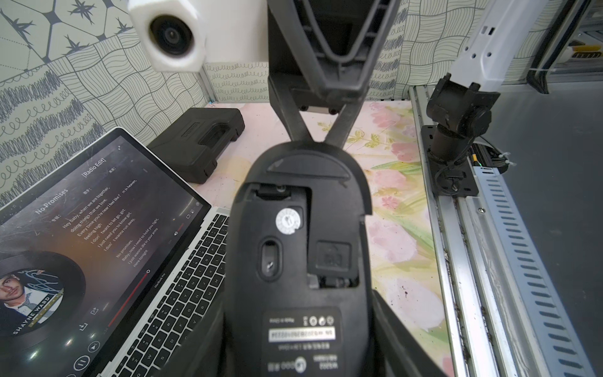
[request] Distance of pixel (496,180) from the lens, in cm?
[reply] 38.8 cm from the camera.
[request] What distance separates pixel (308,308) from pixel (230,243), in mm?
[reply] Somewhere around 37 mm.
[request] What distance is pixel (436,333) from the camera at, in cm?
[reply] The camera is 26.5 cm from pixel (436,333).
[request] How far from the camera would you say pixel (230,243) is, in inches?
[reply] Approximately 3.3 in.
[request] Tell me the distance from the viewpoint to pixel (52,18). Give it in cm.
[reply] Around 43.5 cm.
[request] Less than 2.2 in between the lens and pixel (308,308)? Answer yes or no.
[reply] no
